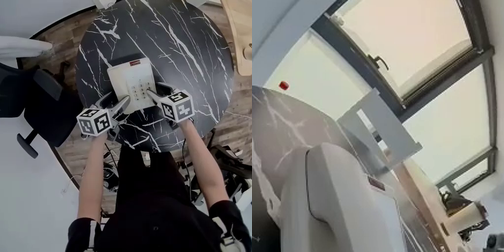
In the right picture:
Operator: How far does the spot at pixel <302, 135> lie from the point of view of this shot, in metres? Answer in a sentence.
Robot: In camera coordinates, the spot at pixel <302, 135> has a depth of 0.292m.
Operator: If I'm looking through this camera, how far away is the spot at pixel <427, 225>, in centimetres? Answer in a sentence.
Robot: Measured from the camera, the spot at pixel <427, 225> is 55.2cm away.
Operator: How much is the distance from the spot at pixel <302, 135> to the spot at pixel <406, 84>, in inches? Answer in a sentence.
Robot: The direct distance between the spot at pixel <302, 135> and the spot at pixel <406, 84> works out to 47.7in.
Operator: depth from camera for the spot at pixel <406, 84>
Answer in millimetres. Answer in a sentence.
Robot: From the viewpoint of this photo, the spot at pixel <406, 84> is 1407mm away.
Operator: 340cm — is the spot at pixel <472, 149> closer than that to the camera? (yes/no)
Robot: yes
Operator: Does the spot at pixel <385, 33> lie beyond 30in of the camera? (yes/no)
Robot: yes
